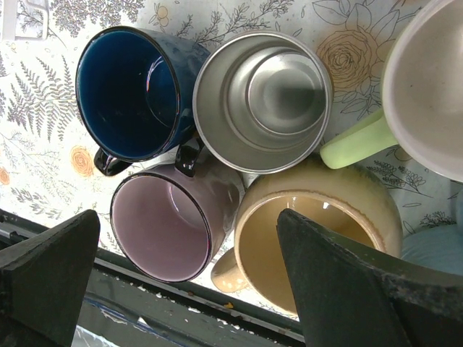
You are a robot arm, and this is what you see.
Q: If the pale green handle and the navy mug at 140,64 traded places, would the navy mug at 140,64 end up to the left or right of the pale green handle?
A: Right
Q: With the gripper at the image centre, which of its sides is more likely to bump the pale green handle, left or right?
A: Right
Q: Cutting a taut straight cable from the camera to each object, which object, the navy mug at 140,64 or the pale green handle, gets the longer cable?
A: The navy mug
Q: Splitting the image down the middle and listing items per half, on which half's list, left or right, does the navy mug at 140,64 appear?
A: Left
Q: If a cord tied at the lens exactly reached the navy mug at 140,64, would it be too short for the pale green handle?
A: No
